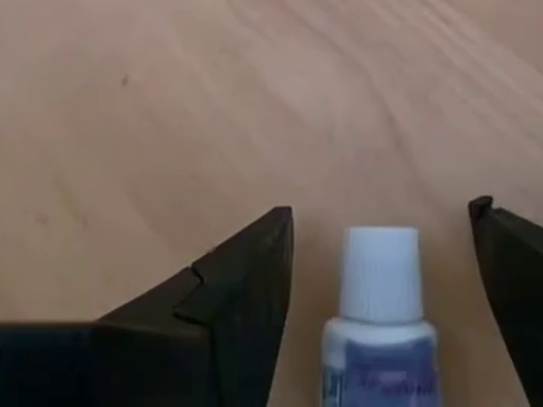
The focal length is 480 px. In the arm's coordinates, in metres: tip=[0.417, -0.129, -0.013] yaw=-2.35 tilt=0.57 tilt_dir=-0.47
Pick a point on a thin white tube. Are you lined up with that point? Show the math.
Thin white tube: at (378, 304)
Going straight down, the gripper lands at: (382, 225)
Offset right in the image ~ 0.001 m
Offset up in the image ~ -0.014 m
Image right, in the arm's axes = (cos(yaw), sin(yaw)) = (cos(-2.35), sin(-2.35)) = (-0.703, -0.711)
Image up, in the arm's axes = (-sin(yaw), cos(yaw)) = (0.711, -0.703)
Move = offset right * image right + offset up * image up = 0.001 * (-0.703, -0.711) + (-0.014) * (0.711, -0.703) = (-0.011, 0.009) m
New position = tip + move = (0.417, -0.129) + (-0.011, 0.009) = (0.406, -0.120) m
Distance to move = sqrt((-0.011)**2 + 0.009**2) = 0.014 m
Lined up (within 0.02 m)? 0.014 < 0.02, so yes
